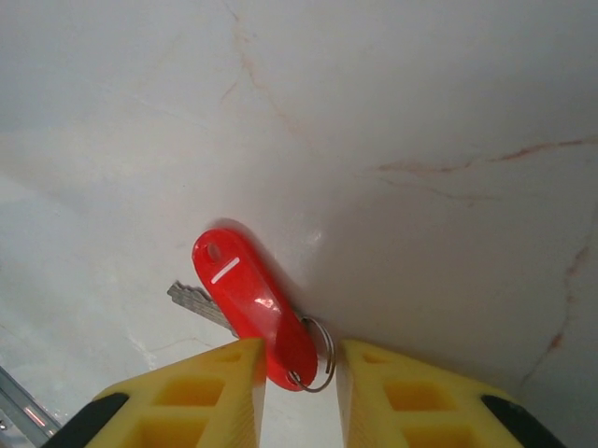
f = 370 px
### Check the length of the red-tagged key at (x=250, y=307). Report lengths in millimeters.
48

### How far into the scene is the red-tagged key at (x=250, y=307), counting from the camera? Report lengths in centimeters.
9.6

